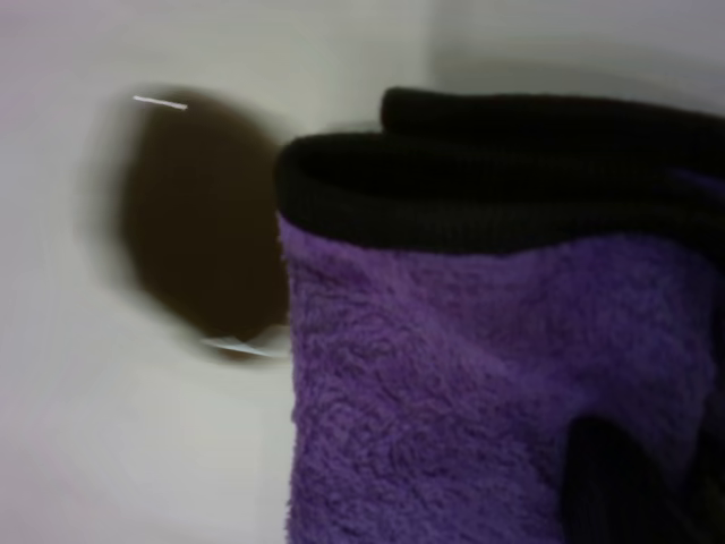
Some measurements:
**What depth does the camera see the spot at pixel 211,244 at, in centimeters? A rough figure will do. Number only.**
14

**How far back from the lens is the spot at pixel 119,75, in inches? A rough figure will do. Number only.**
5

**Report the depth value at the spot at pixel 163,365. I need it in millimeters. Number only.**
147

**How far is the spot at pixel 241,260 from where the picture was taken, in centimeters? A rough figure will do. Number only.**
14

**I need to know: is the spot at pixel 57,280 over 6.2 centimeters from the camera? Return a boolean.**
True

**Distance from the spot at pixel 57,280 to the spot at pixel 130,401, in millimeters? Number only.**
30

